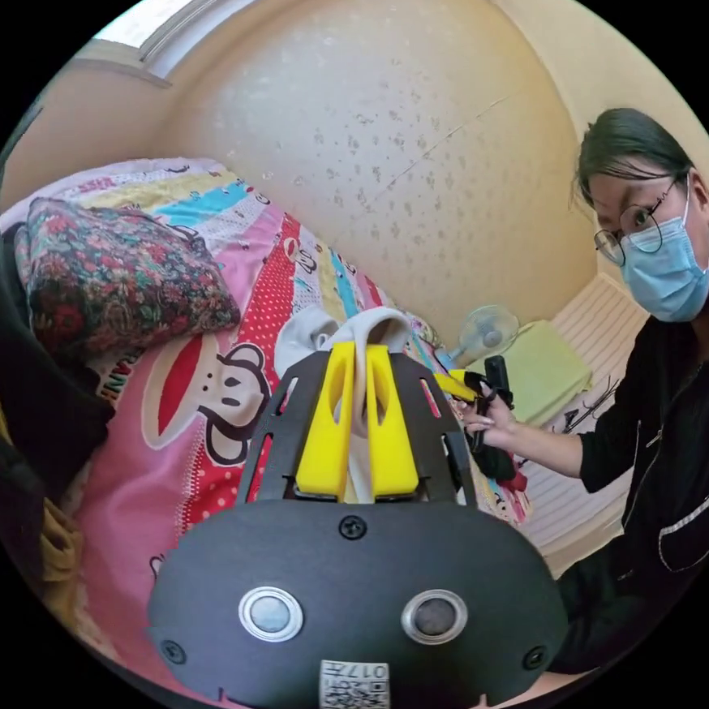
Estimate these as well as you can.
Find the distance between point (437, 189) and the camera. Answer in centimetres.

127.5

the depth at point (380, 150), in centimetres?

105.0

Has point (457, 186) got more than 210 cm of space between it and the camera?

No

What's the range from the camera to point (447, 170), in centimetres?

117.9

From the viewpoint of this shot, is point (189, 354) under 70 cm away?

Yes

